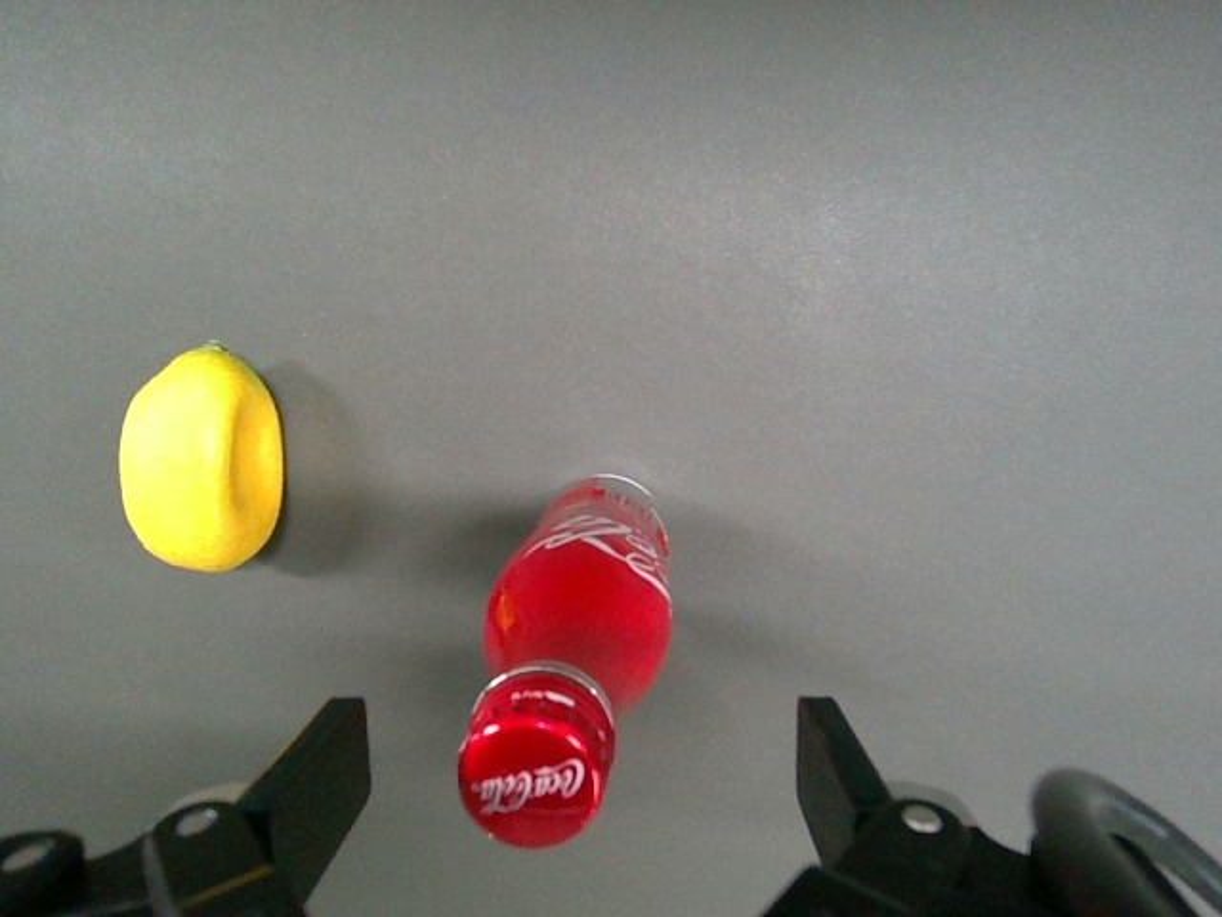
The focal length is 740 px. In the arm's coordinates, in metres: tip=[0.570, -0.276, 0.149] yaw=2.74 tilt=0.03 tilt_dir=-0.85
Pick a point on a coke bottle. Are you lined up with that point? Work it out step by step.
Coke bottle: at (575, 633)
Spot straight below the gripper: (573, 712)
Error right in the picture ~ 0.001 m
Error up in the picture ~ 0.016 m
Picture right, in the arm's axes = (cos(yaw), sin(yaw)) = (cos(2.74), sin(2.74)) = (-0.920, 0.391)
Picture up, in the arm's axes = (-sin(yaw), cos(yaw)) = (-0.391, -0.920)
Move = error right * picture right + error up * picture up = 0.001 * (-0.920, 0.391) + 0.016 * (-0.391, -0.920) = (-0.007, -0.014) m
Goal = tip + move = (0.570, -0.276) + (-0.007, -0.014) = (0.563, -0.290) m
Distance to move = sqrt((-0.007)**2 + (-0.014)**2) = 0.016 m
Lined up (within 0.02 m)? 0.016 < 0.02, so yes
